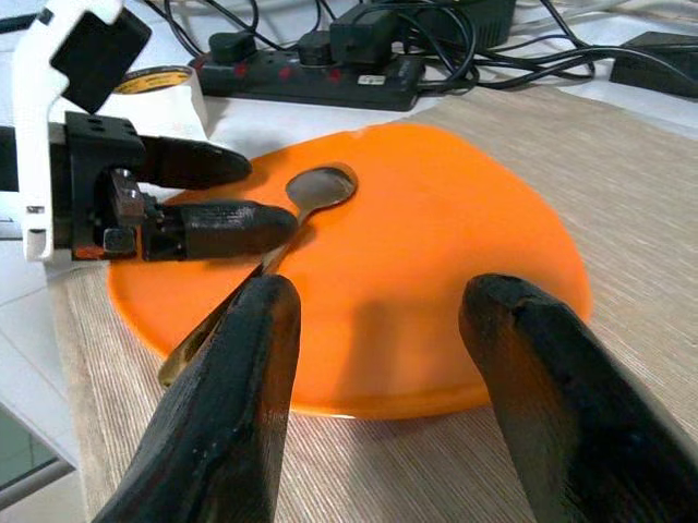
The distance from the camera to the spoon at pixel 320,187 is 0.27 meters.
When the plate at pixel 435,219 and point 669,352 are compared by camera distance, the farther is the plate at pixel 435,219.
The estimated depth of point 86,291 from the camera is 0.23 meters.
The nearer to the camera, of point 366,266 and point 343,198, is point 366,266.
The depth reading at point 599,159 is 0.29 meters.
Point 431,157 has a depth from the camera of 0.29 meters.
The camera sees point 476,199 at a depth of 0.25 meters.
